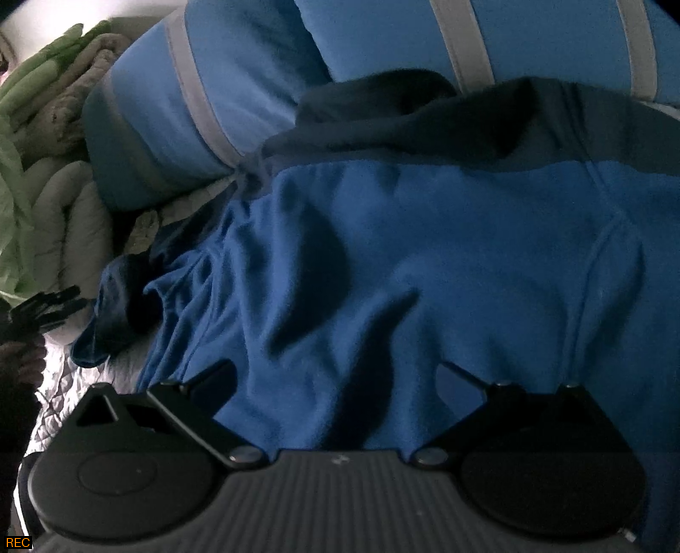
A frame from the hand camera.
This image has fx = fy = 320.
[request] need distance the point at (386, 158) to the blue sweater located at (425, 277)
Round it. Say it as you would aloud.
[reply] Four inches.
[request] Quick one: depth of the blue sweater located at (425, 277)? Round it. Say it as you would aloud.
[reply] Eight inches.
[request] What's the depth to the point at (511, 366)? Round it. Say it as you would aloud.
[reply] Six inches.
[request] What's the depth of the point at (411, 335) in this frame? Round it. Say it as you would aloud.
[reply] Eight inches.
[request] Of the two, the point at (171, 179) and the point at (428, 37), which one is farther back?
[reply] The point at (171, 179).
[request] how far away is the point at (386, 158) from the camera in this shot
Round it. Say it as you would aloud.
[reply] Ten inches.
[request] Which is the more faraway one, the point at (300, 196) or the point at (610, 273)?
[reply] The point at (300, 196).
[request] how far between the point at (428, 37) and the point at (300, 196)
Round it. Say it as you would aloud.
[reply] Nine inches.
